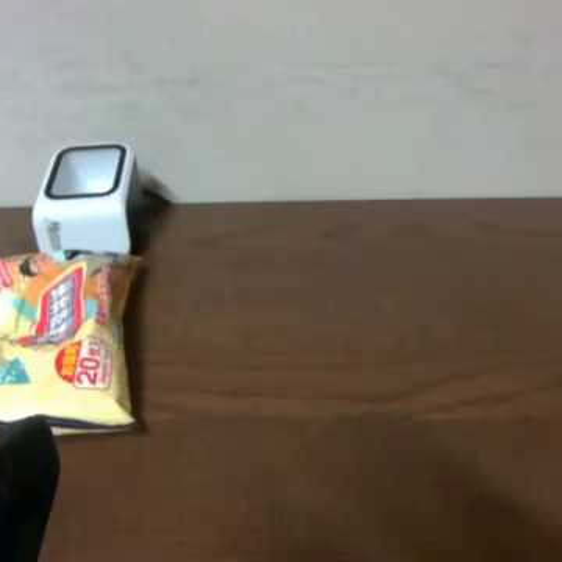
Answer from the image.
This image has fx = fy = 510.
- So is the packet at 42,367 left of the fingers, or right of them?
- Left
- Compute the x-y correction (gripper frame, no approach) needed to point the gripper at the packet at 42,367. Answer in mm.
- Left: 158 millimeters, down: 101 millimeters
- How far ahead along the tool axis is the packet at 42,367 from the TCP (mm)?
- 177 millimeters
